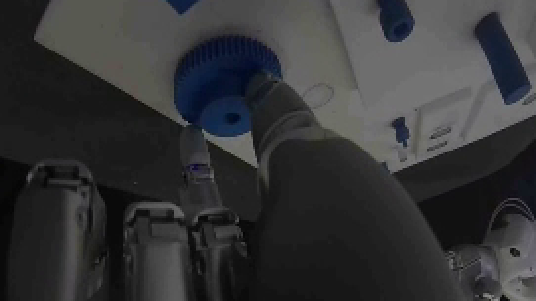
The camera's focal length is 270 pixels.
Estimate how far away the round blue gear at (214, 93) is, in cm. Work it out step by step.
Physical size ~ 4.7 cm
Opposite edges: (197, 124), (247, 38)
Size in pixels = sqrt((247 - 197)**2 + (124 - 38)**2) = 99 px
Distance = focal length * physical size / size in pixels = 270 * 4.7 / 99 = 12.8 cm
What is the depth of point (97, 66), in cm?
11.6
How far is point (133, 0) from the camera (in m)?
0.092
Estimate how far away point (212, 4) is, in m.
0.102
